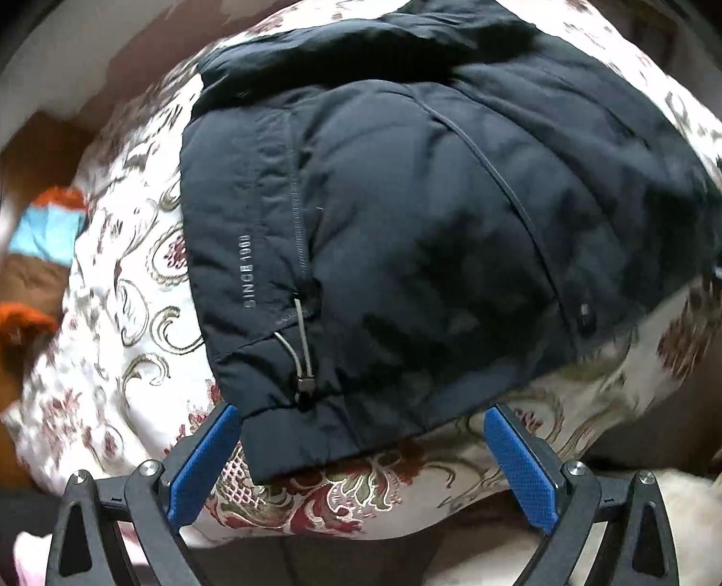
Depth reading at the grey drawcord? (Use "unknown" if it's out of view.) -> Approximately 17.5 centimetres
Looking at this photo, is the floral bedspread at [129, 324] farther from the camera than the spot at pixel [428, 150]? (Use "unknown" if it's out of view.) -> Yes
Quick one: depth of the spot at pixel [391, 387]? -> Approximately 16.6 centimetres
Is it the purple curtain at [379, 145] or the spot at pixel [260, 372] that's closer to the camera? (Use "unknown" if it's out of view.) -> unknown
